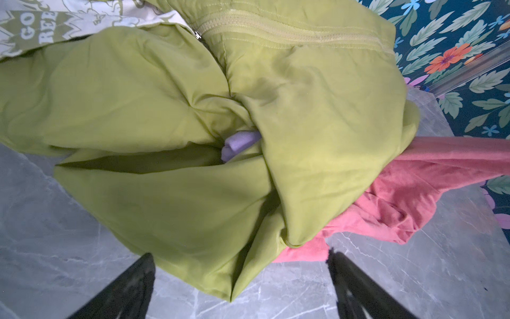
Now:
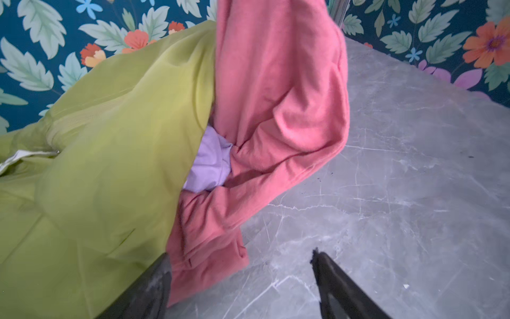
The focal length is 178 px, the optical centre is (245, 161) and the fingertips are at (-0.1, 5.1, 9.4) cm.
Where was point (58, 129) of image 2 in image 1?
[228, 22]
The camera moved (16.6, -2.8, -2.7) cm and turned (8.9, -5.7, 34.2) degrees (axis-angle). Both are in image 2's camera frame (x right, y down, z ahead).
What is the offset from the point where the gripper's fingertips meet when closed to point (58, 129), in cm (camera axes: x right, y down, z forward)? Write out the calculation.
Same point in image 1: (228, 22)
Lens distortion: small
Without the rotation = (228, 22) rotated by (-8.9, 5.7, -34.2) degrees = (186, 87)
Shift in x = 186 - 58 = 128 px
Pixels from centre = 186 - 245 = -59 px
Depth = (focal length × move right - pixels from centre × move ahead) / shift = (178 × 16.6 - (-59) × (-2.7)) / 128 = (2954.8 - 159.3) / 128 = 2795.5 / 128 = 21.8 cm
Right of the camera = (x - centre x) × depth / focal length = (58 - 245) × 21.8 / 178 = -22.9 cm
Down from the camera = (y - centre y) × depth / focal length = (129 - 161) × 21.8 / 178 = -3.9 cm
From the fingertips = (right, down, depth) - fingertips = (-22.9, -3.9, 21.8) - (-0.1, 5.1, 9.4) = (-22.8, -9.0, 12.4) cm
Between the fingers? no
